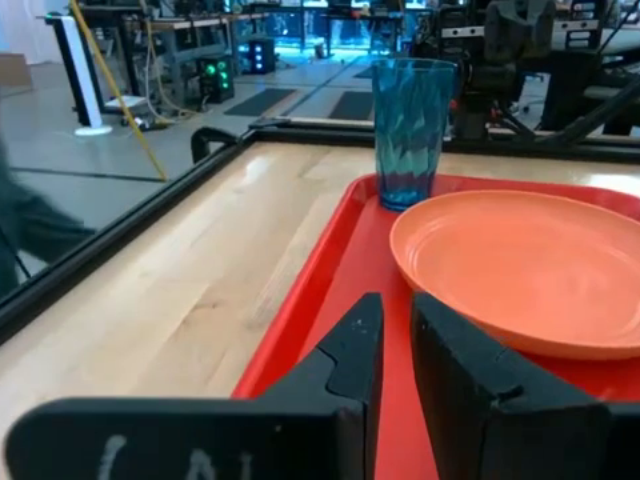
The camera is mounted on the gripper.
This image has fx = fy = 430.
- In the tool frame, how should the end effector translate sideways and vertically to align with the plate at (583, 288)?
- Right: 7.3 inches; down: 4.2 inches.
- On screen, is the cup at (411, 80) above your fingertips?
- Yes.
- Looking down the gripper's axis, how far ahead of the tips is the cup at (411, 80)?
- 14.1 inches.
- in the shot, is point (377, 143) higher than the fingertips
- Yes.
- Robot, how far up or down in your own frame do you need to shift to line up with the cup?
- Up: 2.4 inches.
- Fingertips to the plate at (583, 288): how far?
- 12.5 inches.
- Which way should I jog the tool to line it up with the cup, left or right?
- Right.
